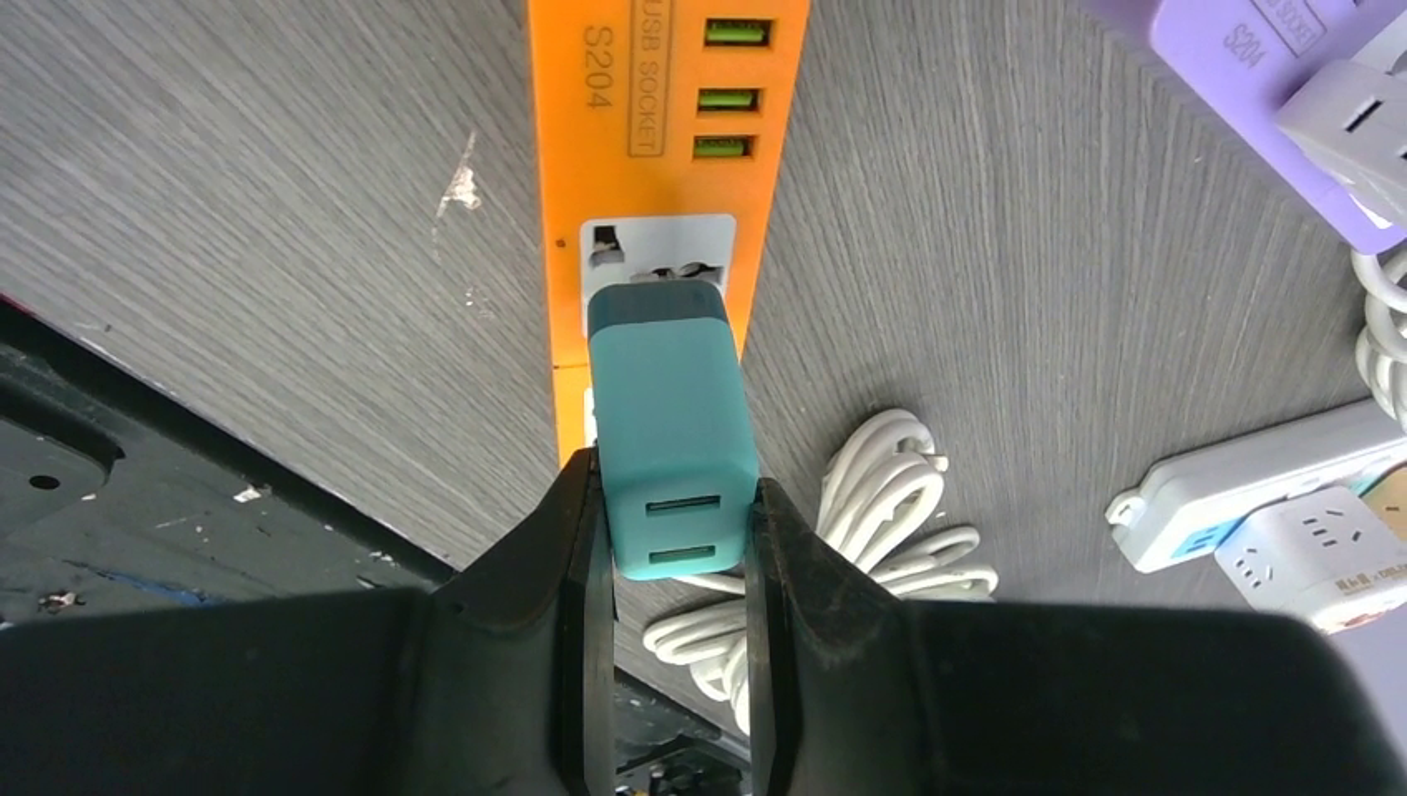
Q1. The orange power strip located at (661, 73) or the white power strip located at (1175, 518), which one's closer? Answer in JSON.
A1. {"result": "orange power strip"}

